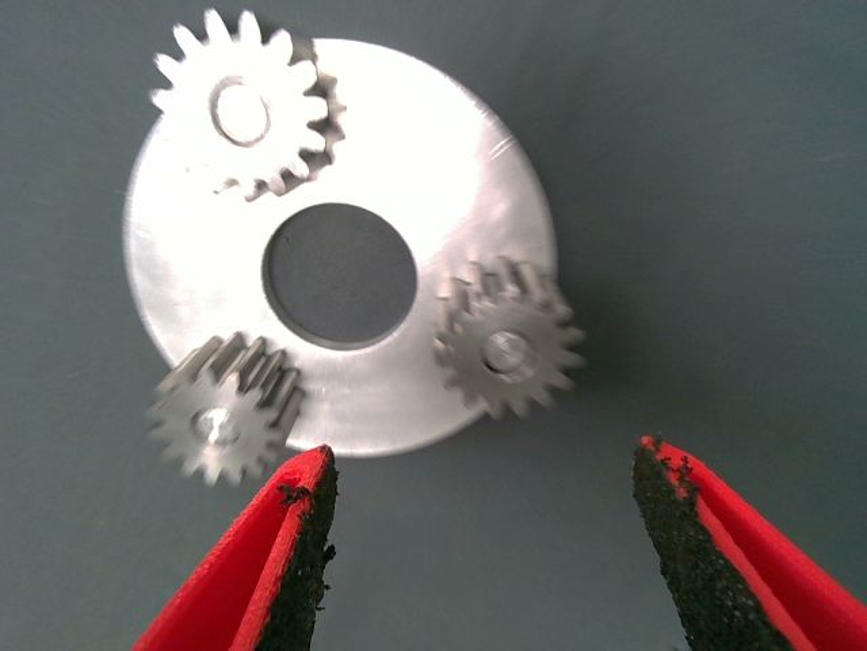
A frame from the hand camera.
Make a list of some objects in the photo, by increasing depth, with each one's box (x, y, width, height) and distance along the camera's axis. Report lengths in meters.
metal gear: [152, 9, 177, 190], 0.124 m
metal gear: [435, 258, 149, 160], 0.144 m
silver metal disc: [125, 39, 430, 417], 0.152 m
metal gear: [149, 334, 153, 152], 0.155 m

